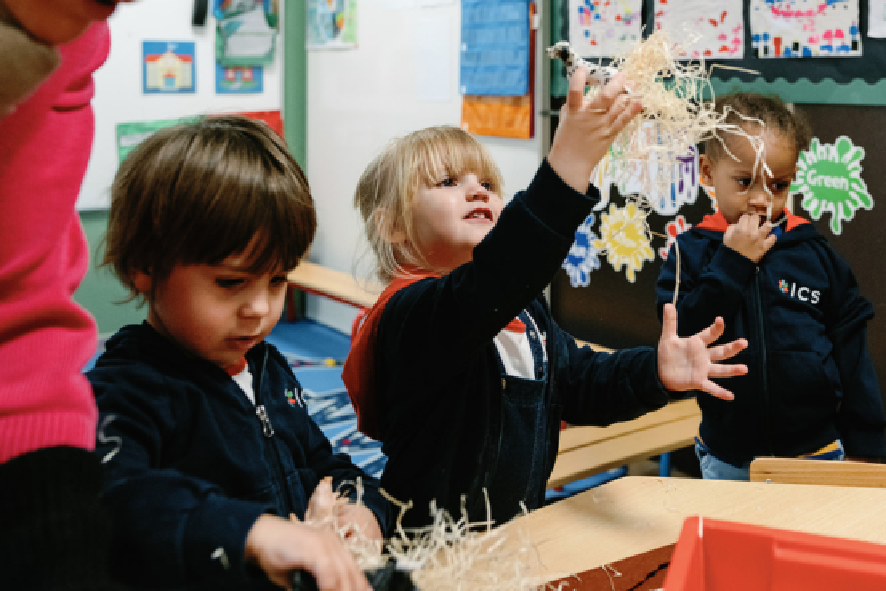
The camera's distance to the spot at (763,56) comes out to 2.52 meters.
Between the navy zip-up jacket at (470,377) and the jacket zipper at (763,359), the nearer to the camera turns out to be the navy zip-up jacket.
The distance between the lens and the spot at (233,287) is 1.32 meters.
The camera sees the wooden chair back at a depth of 1.65 meters.
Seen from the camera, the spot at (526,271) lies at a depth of 1.35 meters.
